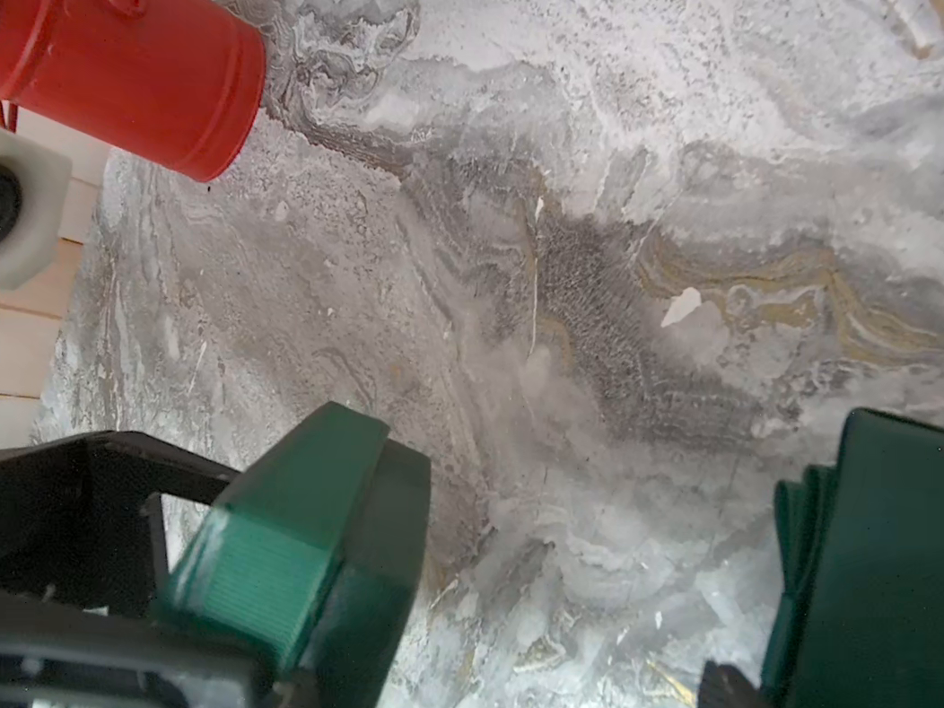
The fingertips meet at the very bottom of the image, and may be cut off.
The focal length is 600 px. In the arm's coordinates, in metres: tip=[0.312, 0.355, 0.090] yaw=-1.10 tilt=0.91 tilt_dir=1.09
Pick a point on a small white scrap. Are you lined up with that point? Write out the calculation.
Small white scrap: pixel (678, 307)
Where the gripper would land if it went straight down: (696, 631)
Error right in the image: about 0.001 m
Error up in the image: about 0.080 m
Image right, in the arm's axes = (cos(yaw), sin(yaw)) = (cos(-1.10), sin(-1.10)) = (0.454, -0.891)
Image up, in the arm's axes = (-sin(yaw), cos(yaw)) = (0.891, 0.454)
Move = error right * image right + error up * image up = 0.001 * (0.454, -0.891) + 0.080 * (0.891, 0.454) = (0.072, 0.035) m
New position = tip + move = (0.312, 0.355) + (0.072, 0.035) = (0.384, 0.390) m
Length of the move = sqrt(0.072^2 + 0.035^2) = 0.080 m
Lined up (within 0.02 m)? 0.080 >= 0.02, so no
